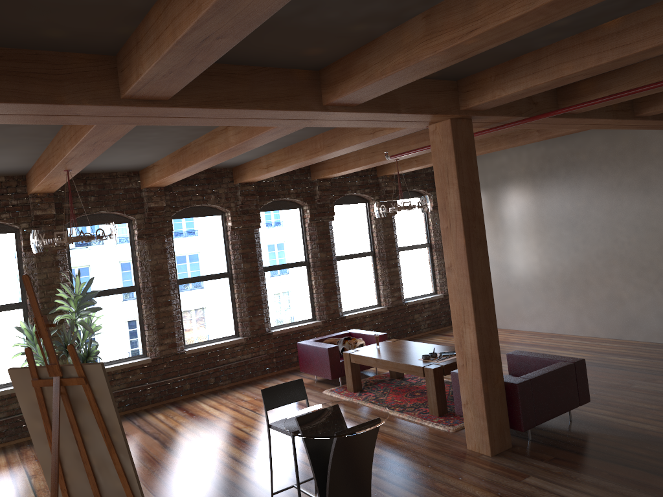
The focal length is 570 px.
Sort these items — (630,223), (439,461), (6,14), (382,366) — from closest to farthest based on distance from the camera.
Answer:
1. (6,14)
2. (439,461)
3. (382,366)
4. (630,223)

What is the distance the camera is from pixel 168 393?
8348 millimetres

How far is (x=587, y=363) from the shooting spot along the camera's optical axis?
7822 mm

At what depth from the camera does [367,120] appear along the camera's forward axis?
4829mm

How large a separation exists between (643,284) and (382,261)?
4325 mm

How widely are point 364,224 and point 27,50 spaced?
802 cm

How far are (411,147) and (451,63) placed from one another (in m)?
4.28

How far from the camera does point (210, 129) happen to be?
5984 millimetres

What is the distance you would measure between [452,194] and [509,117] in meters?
1.01

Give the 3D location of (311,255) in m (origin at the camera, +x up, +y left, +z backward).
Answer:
(-0.59, 0.35, -9.98)

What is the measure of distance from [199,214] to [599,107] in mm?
5841

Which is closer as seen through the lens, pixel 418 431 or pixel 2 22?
pixel 2 22

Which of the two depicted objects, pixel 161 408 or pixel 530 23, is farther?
pixel 161 408

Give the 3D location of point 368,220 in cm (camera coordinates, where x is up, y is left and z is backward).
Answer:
(2, -69, -1086)

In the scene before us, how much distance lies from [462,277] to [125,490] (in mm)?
3211

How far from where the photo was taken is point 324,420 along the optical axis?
3.86m

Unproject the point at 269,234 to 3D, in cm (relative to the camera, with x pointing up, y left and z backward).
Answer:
(-21, 104, -969)

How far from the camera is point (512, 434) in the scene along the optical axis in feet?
18.5

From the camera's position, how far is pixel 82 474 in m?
3.67

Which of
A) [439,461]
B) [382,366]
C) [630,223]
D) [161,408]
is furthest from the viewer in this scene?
[630,223]

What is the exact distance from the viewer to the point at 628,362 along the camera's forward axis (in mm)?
7626

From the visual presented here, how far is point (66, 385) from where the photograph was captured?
3.47 m

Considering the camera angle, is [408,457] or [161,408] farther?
[161,408]
